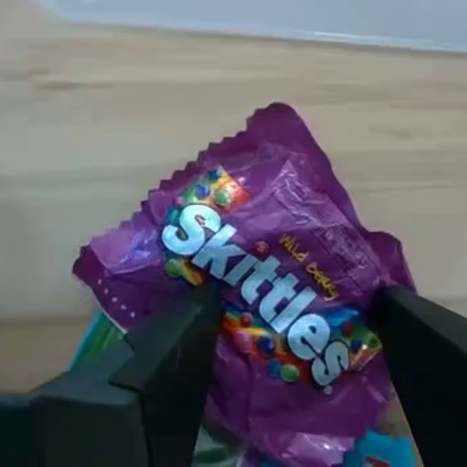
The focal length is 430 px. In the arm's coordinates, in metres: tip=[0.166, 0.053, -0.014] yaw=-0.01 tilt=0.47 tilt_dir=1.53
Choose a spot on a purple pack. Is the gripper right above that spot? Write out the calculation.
Purple pack: pixel (245, 225)
Going straight down, the gripper lands at: (304, 306)
Gap right in the image ~ -0.014 m
Gap up in the image ~ 0.019 m
Image right, in the arm's axes = (cos(yaw), sin(yaw)) = (cos(-0.01), sin(-0.01)) = (1.000, -0.010)
Image up, in the arm's axes = (-sin(yaw), cos(yaw)) = (0.010, 1.000)
Move = gap right * image right + gap up * image up = -0.014 * (1.000, -0.010) + 0.019 * (0.010, 1.000) = (-0.014, 0.019) m
New position = tip + move = (0.166, 0.053) + (-0.014, 0.019) = (0.152, 0.072) m
Distance to move = sqrt((-0.014)**2 + 0.019**2) = 0.024 m
Lined up (within 0.02 m)? 0.024 >= 0.02, so no
